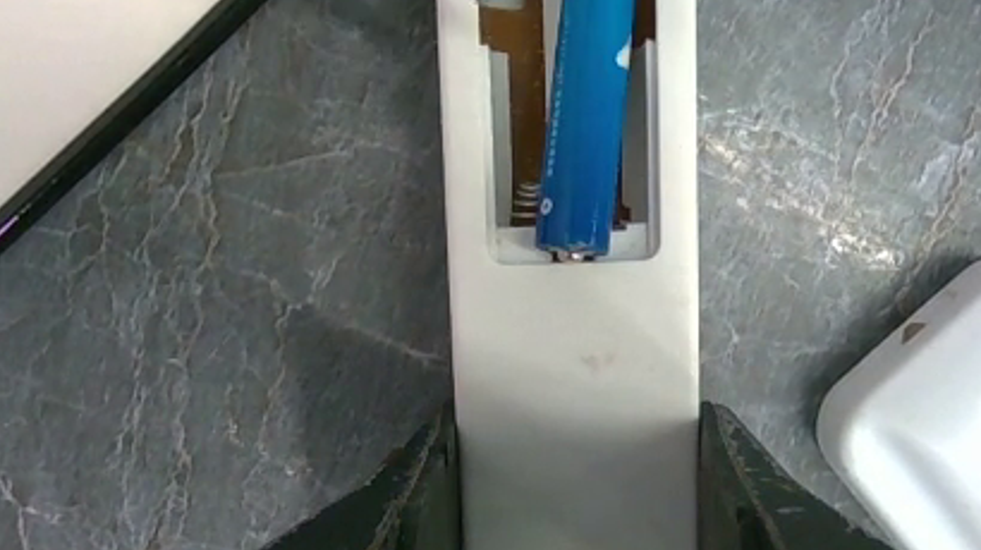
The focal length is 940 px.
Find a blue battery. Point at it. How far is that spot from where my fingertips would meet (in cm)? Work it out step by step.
Where the fingertips would meet: pixel (583, 433), depth: about 14.9 cm
Blue battery: pixel (580, 166), depth: about 12.7 cm
Forward = object depth - fingertip depth = 12.7 - 14.9 = -2.2 cm
Right of the fingertips: about 0.0 cm
Down from the fingertips: about -3.9 cm
Straight-line distance = sqrt(forward^2 + right^2 + down^2) = sqrt((-2.2)^2 + 0.0^2 + (-3.9)^2) = 4.5 cm
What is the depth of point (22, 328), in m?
0.139
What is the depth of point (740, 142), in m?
0.155
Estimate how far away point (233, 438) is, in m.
0.146
